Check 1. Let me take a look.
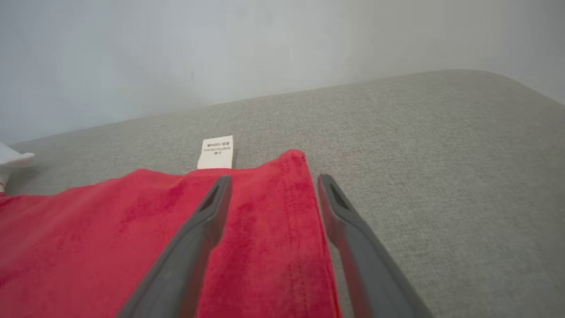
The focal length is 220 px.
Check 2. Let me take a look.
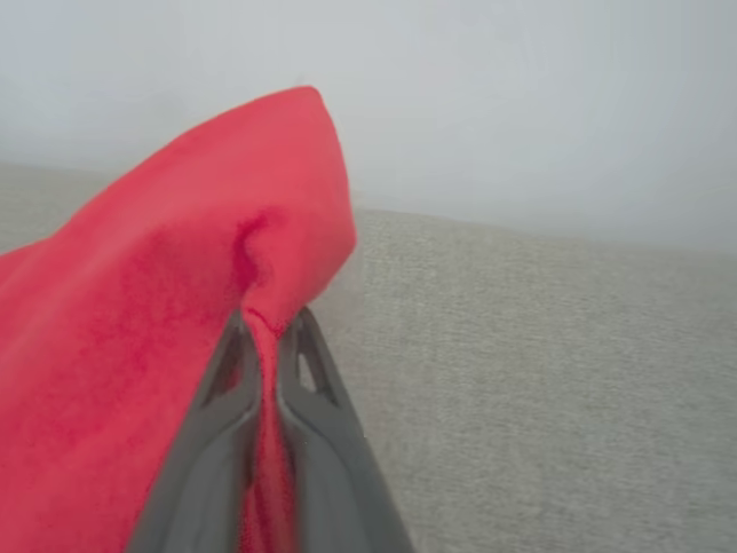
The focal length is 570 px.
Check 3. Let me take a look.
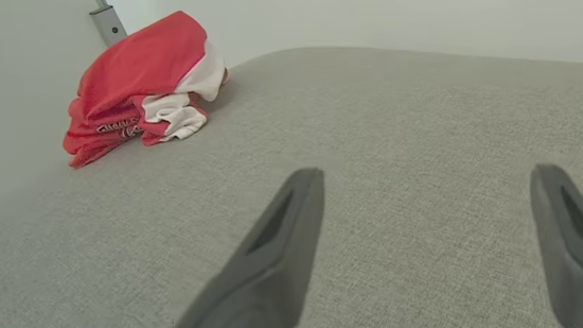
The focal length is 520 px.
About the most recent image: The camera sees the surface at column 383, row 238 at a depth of 10.4 in.
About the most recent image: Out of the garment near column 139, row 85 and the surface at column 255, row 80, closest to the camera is the garment near column 139, row 85.
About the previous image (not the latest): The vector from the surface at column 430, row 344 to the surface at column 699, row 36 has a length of 12.0 in.
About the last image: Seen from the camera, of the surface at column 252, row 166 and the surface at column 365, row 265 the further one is the surface at column 252, row 166.
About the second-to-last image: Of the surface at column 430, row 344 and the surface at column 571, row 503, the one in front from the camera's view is the surface at column 571, row 503.
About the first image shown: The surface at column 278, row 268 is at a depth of 4.4 in.
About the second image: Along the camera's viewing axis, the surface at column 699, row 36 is 15.3 in out.
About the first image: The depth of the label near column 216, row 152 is 7.1 in.
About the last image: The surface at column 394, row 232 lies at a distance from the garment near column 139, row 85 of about 12.0 in.
